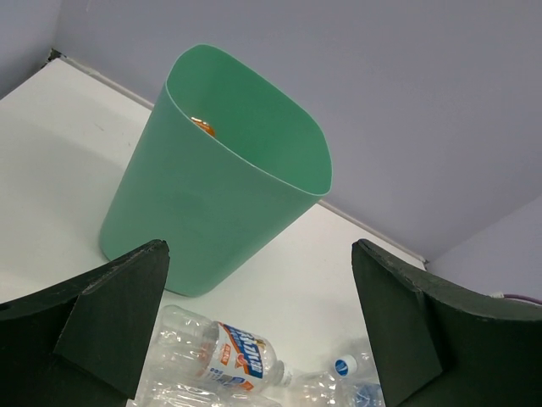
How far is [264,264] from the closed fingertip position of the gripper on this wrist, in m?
0.469

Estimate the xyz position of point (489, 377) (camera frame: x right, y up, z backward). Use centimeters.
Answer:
(4.0, -3.1, -6.0)

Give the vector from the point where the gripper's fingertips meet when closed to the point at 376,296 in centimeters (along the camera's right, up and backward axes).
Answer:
(4.3, -1.5, 3.2)

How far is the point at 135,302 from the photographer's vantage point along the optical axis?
4.44 inches

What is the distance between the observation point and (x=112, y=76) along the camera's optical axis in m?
0.696

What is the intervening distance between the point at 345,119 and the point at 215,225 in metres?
0.522

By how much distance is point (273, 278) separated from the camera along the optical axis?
23.60 inches

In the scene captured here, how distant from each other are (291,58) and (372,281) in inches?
25.31

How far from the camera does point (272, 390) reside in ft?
1.427

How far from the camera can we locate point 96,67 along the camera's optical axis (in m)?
0.683

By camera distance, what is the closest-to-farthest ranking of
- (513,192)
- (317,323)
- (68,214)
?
(68,214) → (317,323) → (513,192)

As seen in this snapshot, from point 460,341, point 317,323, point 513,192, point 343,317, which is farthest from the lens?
point 513,192

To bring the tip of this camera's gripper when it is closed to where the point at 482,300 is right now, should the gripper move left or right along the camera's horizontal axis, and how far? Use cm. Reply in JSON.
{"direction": "right", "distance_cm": 5.6}

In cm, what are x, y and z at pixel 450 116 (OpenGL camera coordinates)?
(40.8, 21.2, -76.0)

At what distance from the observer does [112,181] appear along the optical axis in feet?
1.701

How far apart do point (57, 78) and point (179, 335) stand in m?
0.522

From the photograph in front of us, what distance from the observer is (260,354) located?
410 mm

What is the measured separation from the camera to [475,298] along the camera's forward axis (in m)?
0.081

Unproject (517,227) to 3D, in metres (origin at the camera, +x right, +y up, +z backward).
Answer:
(0.695, -0.055, -0.932)

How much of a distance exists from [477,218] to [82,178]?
1.025m

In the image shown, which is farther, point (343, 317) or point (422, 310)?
point (343, 317)

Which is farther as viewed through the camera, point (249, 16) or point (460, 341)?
point (249, 16)

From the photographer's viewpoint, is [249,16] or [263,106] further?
[249,16]

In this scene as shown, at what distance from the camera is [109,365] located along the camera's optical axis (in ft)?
0.315

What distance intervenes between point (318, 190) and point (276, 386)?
0.264 metres

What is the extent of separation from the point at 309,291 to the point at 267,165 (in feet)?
0.890

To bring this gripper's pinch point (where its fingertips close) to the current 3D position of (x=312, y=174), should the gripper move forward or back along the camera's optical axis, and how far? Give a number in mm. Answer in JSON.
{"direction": "forward", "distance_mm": 280}
